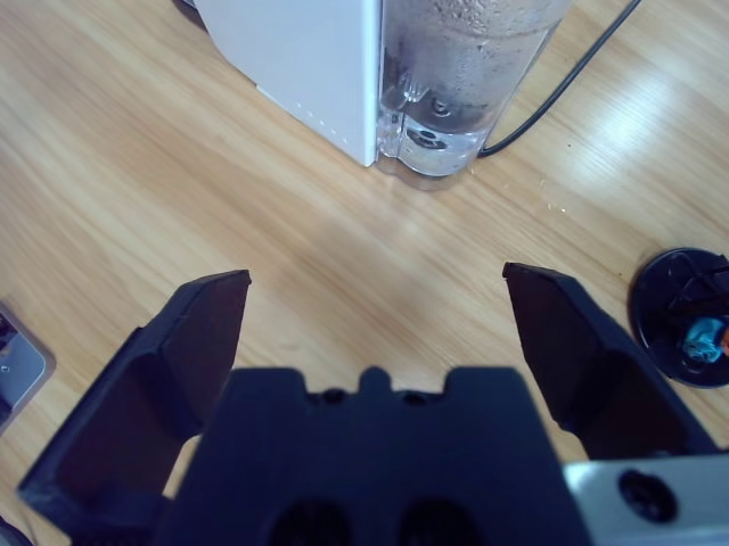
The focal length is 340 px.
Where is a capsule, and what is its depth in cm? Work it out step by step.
Location: (706, 339)
Opposite edges: (701, 362), (703, 318)
Size in the image = sqrt((703 - 701)**2 + (362 - 318)**2) = 44 px
Real size ~ 3.1 cm
Depth = focal length * real size / size in the image = 340 * 3.1 / 44 = 24.0 cm
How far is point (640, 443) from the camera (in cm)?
6.6
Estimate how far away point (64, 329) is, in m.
0.253
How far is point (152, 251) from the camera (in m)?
0.267
